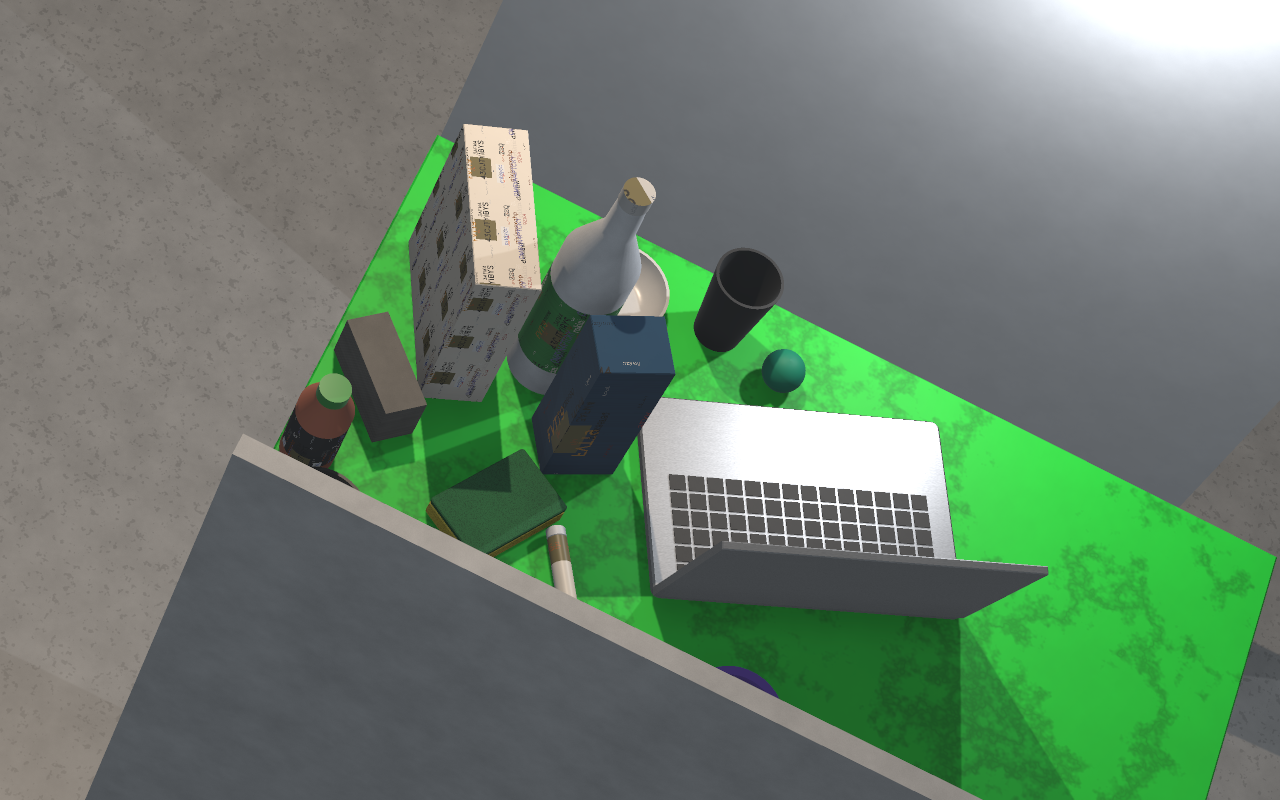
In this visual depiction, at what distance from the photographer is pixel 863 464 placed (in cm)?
323.4

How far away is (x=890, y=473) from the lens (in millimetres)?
3238

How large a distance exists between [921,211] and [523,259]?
77.6cm

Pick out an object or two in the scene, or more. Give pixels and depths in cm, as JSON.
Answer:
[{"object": "box", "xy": [474, 263], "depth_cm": 297.2}]

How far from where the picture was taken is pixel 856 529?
319.3 cm

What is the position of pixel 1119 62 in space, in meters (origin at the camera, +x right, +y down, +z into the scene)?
(0.483, -0.340, 3.363)

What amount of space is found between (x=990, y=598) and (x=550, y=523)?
1.361 feet

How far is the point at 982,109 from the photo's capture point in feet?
11.435

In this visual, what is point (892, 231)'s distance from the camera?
12.094 ft

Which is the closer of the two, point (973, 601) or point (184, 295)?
point (973, 601)

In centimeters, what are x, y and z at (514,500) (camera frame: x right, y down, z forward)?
(-11.6, 9.3, 307.8)

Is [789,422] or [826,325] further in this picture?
[826,325]

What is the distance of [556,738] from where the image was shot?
2664 millimetres

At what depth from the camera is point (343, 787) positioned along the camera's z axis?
9.365ft

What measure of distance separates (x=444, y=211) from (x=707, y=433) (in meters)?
0.338

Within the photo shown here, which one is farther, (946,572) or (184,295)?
(184,295)

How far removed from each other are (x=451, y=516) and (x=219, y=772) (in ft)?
1.059

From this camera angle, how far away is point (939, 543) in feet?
10.549
